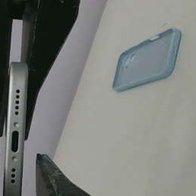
### Tell me which of pixel x=140, y=136 and pixel x=30, y=14 sits nearer to the lens.
Pixel x=30, y=14

### Say the depth of the case @ x=147, y=61. Measure in cm.
57.4 cm

### Okay, pixel x=65, y=187 versus pixel x=127, y=140: which one's closer to the camera?
Pixel x=65, y=187

### Verify: pixel x=111, y=145 has smaller depth from the camera than pixel x=31, y=163. Answer yes or no.
Yes

### Looking at this photo, what's the depth of pixel x=178, y=16 (cm)?
55.0 cm

### Let me check the distance from the case @ x=147, y=61 to pixel x=178, y=16. Measure in cm.
8.0 cm

